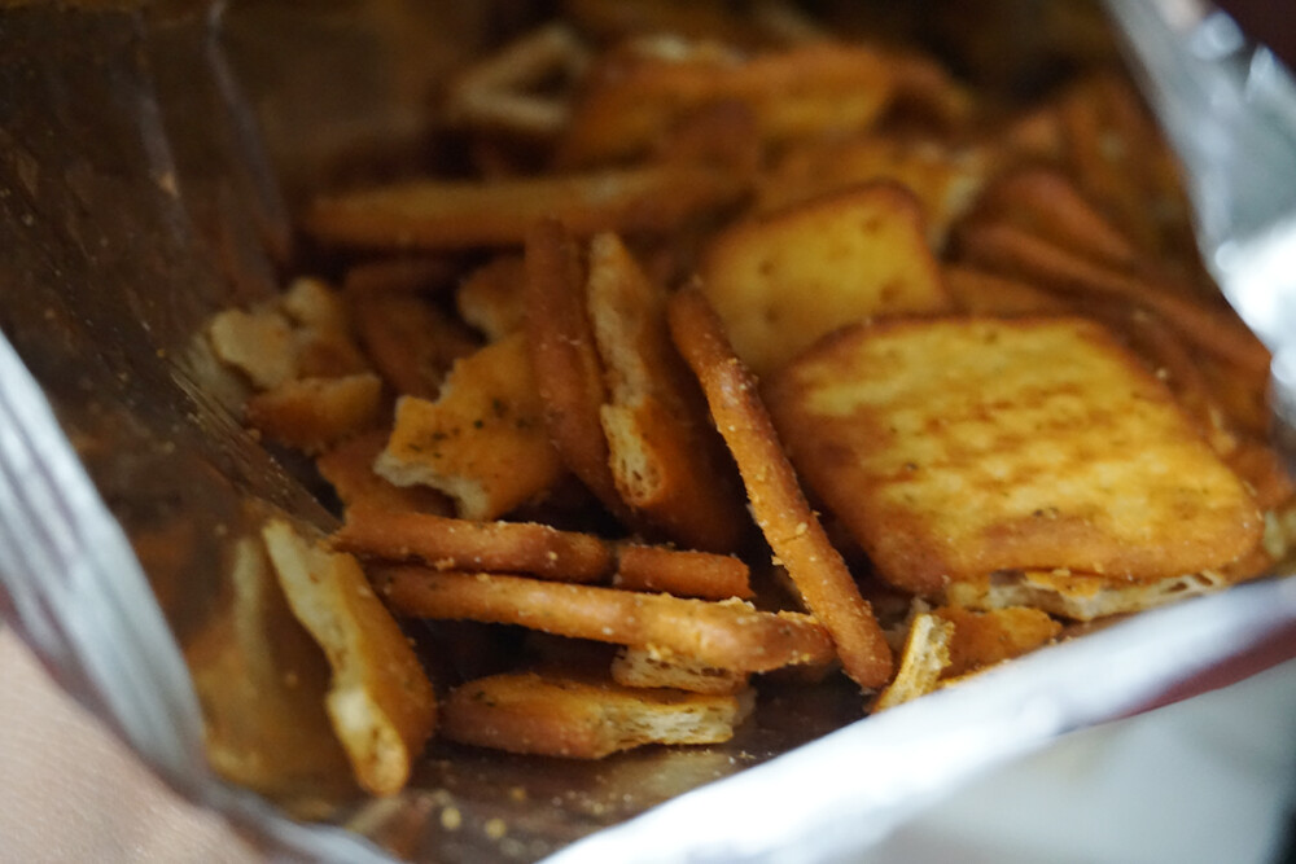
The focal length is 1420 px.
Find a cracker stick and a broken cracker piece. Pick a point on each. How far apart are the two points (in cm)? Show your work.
Cracker stick: pixel (614, 617), depth ≈ 11.6 cm
Broken cracker piece: pixel (585, 716), depth ≈ 11.8 cm
Gap across the image ≈ 0.9 cm
Depth gap = 11.8 − 11.6 = 0.2 cm
Total distance = √(gap across the image² + depth gap²) = √(0.9² + 0.2²) = 0.9 cm
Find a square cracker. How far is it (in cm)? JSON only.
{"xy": [1007, 454], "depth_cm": 14.0}
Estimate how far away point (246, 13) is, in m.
0.170
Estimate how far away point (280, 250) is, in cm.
16.5
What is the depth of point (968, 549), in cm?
13.2
